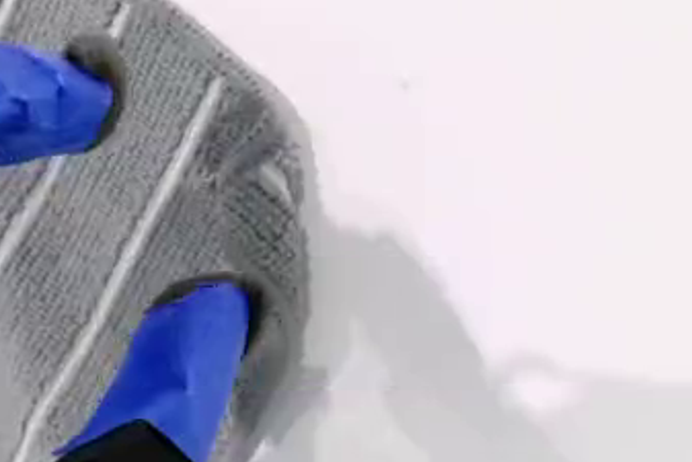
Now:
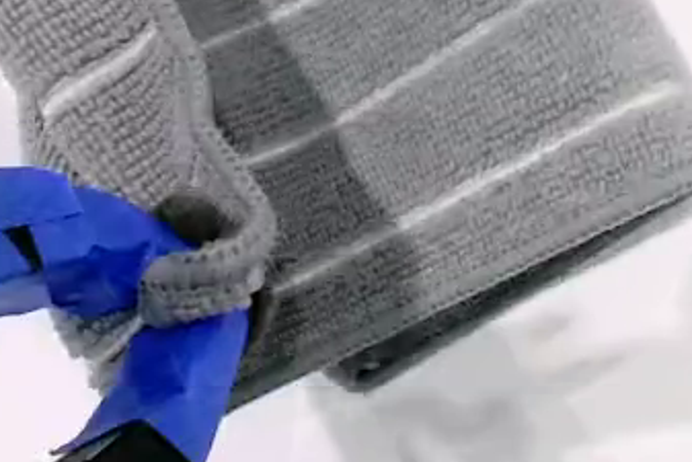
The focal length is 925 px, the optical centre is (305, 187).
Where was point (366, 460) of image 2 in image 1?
out of view
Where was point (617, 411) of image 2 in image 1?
out of view
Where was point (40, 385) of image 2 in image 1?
out of view
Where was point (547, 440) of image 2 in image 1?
out of view
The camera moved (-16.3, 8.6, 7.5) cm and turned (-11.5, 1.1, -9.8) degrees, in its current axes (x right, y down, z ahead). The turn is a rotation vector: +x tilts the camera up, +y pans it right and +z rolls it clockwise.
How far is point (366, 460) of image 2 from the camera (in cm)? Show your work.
Match in image 1: out of view, so can't triangulate
Depth ~ 21.5 cm
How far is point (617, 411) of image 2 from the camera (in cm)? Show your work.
Match in image 1: out of view, so can't triangulate
Depth ~ 19.3 cm
